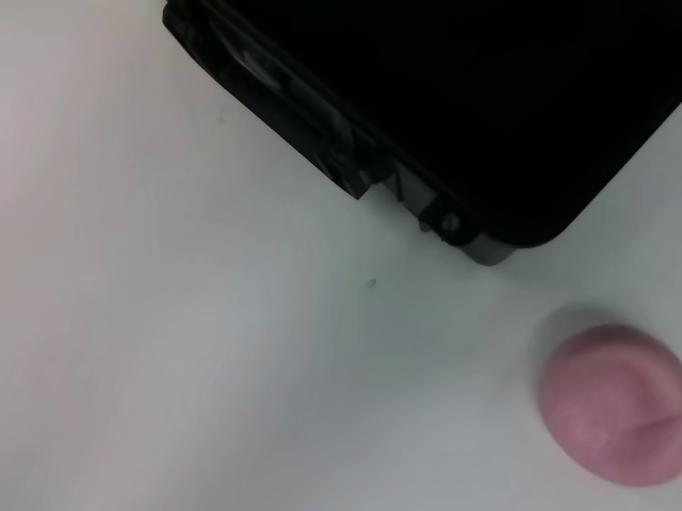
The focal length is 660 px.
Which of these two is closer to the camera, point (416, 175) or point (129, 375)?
point (416, 175)

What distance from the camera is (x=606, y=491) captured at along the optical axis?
30.9cm

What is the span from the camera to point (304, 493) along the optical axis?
318 mm

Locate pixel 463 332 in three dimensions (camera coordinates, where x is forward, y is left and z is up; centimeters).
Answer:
(31.7, -6.7, -4.0)

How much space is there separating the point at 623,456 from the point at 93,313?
0.249 m

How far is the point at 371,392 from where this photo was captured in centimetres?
31.8

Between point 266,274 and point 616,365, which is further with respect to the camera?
point 266,274

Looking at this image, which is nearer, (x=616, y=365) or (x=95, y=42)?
(x=616, y=365)

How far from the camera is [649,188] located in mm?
317

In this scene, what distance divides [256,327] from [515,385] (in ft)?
0.415

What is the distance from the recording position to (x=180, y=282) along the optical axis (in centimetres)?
32.7

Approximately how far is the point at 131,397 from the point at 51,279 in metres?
0.072

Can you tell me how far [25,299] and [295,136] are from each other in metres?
0.158

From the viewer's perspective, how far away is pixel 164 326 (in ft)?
1.068

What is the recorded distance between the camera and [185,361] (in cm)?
32.4

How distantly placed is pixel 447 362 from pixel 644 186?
12.5 cm

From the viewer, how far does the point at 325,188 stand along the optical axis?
0.324m

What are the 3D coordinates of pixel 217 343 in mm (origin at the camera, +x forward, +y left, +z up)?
(323, 52, -46)

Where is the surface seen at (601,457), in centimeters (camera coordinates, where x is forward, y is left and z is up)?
(27.8, -11.6, -8.7)

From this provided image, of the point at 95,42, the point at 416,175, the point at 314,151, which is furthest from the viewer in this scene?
the point at 95,42

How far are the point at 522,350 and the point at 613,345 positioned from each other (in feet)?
0.152

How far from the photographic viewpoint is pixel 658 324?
12.36 inches

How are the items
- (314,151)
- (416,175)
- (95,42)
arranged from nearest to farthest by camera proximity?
(416,175) < (314,151) < (95,42)
